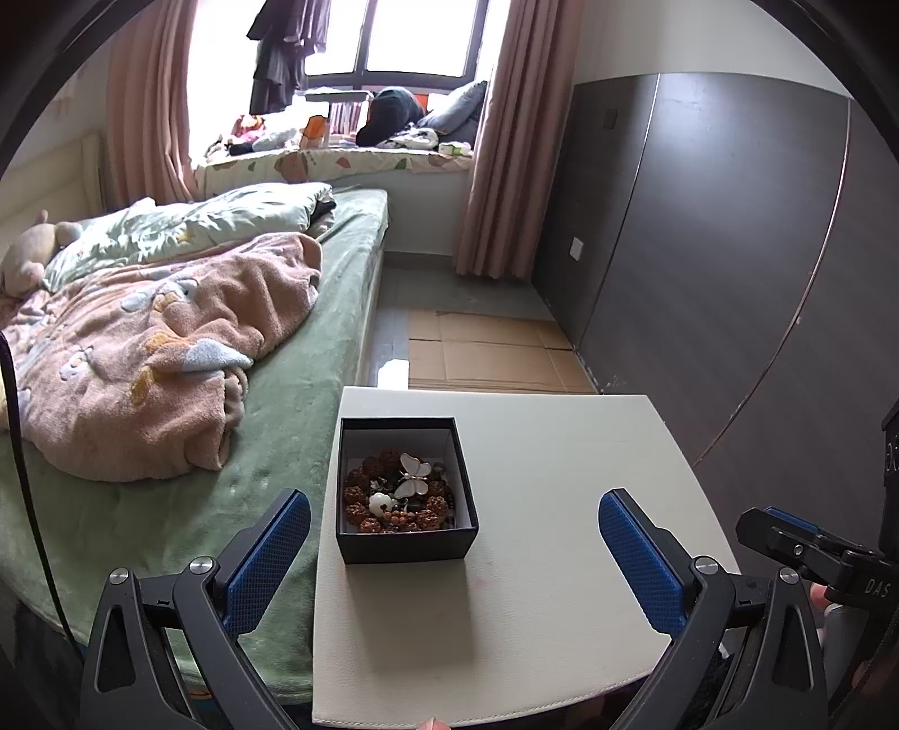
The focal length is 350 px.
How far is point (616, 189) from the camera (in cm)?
101.0
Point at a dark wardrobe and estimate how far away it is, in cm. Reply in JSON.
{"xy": [731, 284], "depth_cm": 58.6}
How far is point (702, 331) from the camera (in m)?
0.701
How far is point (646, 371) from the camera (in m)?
0.931
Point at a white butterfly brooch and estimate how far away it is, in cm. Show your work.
Pixel: (416, 470)
Endpoints: (410, 496), (416, 458)
Size in pixels = sqrt((416 - 410)**2 + (496 - 458)**2) = 38 px
Actual size ~ 3.4 cm
Distance = focal length * actual size / size in pixels = 350 * 3.4 / 38 = 31.3 cm
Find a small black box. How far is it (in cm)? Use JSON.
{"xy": [428, 439], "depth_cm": 33.2}
